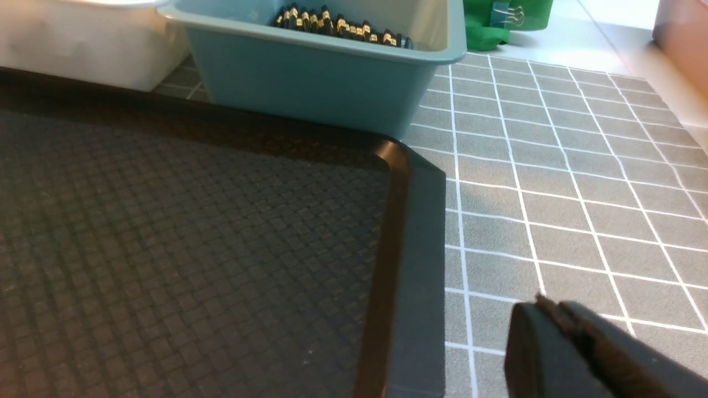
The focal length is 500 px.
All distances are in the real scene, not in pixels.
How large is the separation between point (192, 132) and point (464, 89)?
0.939 ft

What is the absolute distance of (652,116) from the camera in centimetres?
53.2

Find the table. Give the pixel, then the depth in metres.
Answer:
(552, 166), 0.431 metres

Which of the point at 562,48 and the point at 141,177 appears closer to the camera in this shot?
the point at 141,177

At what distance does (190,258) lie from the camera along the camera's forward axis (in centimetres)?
29.7

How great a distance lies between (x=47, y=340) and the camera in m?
0.244

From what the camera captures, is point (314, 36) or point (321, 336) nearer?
point (321, 336)

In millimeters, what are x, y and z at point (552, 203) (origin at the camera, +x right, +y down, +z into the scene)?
(146, -4, 389)

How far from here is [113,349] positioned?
0.244 meters

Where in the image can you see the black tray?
(410,249)

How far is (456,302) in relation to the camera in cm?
29.8

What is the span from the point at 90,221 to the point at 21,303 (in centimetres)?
6.7

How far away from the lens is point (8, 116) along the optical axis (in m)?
0.389

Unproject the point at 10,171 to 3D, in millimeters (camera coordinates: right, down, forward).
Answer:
(-239, -25, 339)

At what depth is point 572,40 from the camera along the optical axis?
27.46 inches

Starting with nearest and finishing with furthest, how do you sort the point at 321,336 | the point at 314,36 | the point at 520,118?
the point at 321,336
the point at 314,36
the point at 520,118

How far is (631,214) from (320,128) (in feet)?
0.827

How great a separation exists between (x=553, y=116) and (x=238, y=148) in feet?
1.028

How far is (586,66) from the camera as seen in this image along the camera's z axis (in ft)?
2.050
